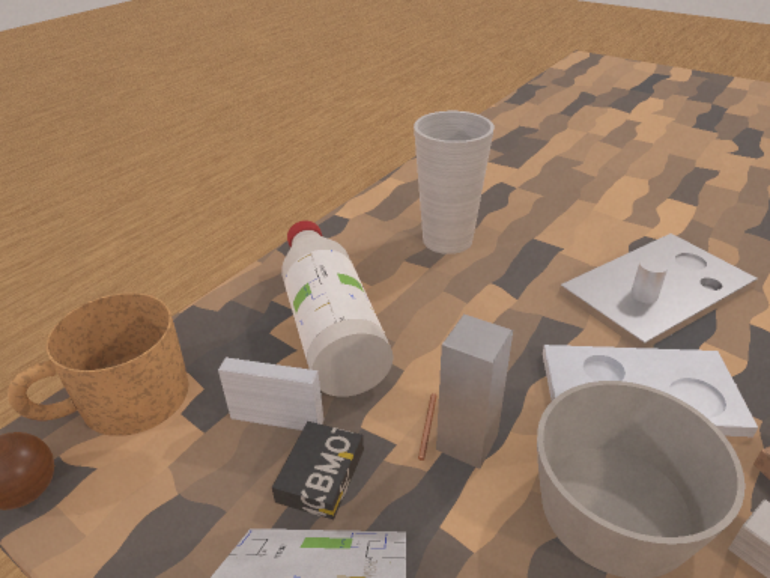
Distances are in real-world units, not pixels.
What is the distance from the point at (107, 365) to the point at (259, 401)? 131 mm
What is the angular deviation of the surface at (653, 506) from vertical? 90°
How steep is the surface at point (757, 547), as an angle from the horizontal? 89°
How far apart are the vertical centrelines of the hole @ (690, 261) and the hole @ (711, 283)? 33 mm
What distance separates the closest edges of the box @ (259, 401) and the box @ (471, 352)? 76 mm
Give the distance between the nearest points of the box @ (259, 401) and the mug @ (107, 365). 37 mm
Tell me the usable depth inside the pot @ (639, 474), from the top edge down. 48 mm
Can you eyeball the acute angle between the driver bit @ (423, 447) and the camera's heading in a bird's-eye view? 13°
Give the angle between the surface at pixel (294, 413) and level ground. 90°
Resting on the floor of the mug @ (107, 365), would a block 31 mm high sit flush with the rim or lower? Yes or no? yes
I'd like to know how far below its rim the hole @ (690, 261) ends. 3 mm
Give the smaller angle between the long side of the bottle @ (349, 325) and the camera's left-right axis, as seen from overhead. 73°
